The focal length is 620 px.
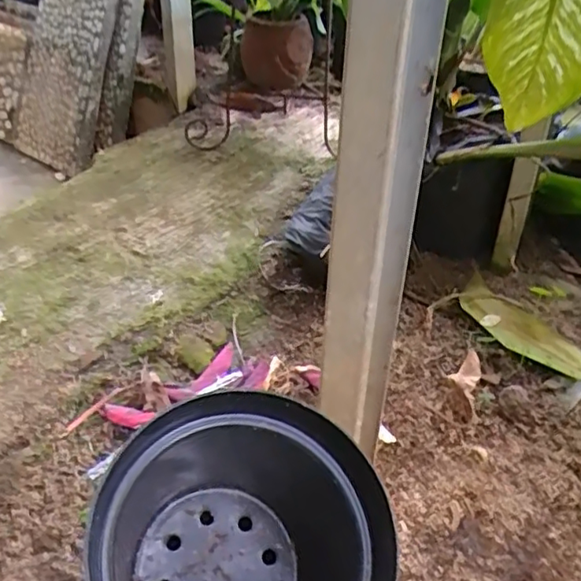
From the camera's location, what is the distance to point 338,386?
0.47 meters

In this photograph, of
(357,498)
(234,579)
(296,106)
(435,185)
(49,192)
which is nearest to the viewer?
(357,498)

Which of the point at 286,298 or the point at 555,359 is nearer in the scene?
the point at 555,359

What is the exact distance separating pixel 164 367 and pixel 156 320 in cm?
7.7

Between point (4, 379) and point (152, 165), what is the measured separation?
62.1 cm

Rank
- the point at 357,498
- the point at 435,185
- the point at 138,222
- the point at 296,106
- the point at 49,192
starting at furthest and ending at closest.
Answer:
the point at 296,106, the point at 49,192, the point at 138,222, the point at 435,185, the point at 357,498

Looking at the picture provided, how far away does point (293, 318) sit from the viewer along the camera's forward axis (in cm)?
102.7

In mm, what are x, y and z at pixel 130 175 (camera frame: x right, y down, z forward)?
(-327, -235, 1264)

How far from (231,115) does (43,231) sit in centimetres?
61.7

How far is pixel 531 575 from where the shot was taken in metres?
0.65

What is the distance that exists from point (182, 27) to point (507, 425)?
1.37 m

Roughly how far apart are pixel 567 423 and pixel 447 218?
0.39 m

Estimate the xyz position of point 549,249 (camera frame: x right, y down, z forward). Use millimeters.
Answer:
(475, -76, 1135)

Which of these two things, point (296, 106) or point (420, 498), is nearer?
point (420, 498)

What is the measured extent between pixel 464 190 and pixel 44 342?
69.6cm

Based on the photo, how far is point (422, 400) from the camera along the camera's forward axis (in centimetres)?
85.2

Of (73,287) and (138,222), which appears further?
(138,222)

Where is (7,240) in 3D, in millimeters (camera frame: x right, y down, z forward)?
(-516, -91, 1130)

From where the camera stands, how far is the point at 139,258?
3.571 feet

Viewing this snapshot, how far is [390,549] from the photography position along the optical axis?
0.37 metres

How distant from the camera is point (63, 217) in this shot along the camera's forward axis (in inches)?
46.28

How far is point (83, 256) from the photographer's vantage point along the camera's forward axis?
109.0 centimetres

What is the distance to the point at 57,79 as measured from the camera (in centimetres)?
167.6
